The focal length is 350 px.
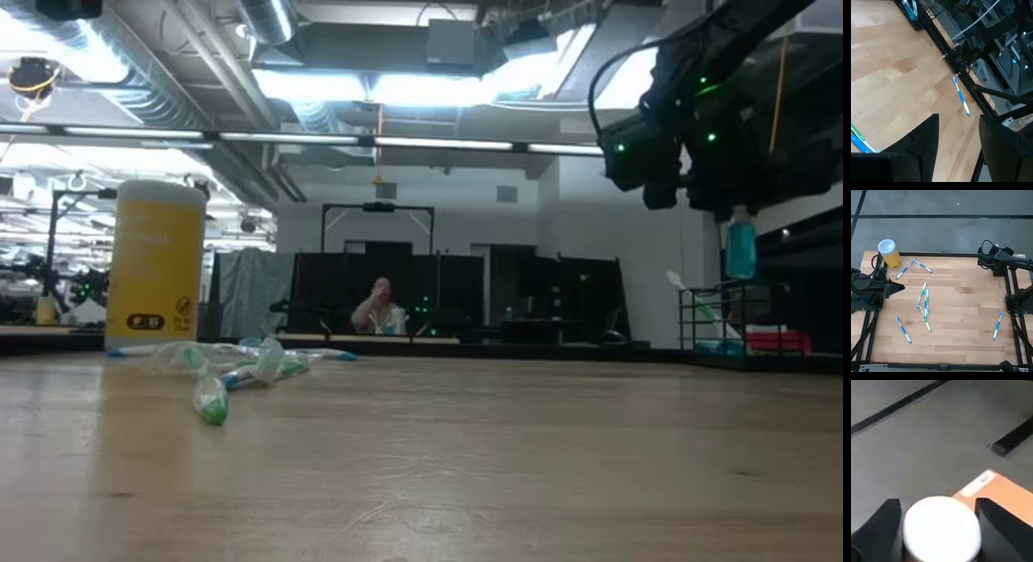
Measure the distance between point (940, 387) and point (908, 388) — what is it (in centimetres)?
20.9

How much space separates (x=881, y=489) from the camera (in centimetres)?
155.4

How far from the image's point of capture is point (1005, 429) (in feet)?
6.193

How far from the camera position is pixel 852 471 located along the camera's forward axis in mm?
1639

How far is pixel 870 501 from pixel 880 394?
3.055 ft

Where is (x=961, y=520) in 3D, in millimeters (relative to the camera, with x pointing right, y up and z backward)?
(5, -14, -103)

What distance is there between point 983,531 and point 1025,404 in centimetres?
208.0

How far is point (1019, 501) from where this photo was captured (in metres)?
0.381

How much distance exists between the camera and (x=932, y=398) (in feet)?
6.995

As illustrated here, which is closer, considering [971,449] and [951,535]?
[951,535]

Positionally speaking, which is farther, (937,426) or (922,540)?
(937,426)

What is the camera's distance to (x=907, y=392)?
2.191 m

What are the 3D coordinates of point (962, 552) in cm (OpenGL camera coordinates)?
(0.5, -2.2, -9.7)

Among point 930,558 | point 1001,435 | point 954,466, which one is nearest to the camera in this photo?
point 930,558

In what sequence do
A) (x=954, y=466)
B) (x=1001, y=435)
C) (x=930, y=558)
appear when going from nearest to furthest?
(x=930, y=558), (x=954, y=466), (x=1001, y=435)

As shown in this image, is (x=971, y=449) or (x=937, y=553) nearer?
(x=937, y=553)

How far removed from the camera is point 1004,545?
80 millimetres

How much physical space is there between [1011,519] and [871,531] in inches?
1.43

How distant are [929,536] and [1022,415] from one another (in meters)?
1.966

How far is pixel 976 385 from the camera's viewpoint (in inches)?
88.67

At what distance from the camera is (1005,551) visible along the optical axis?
80 millimetres

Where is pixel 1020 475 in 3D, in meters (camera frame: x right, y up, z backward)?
(0.353, -0.020, -1.626)

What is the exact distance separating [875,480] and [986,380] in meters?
1.120
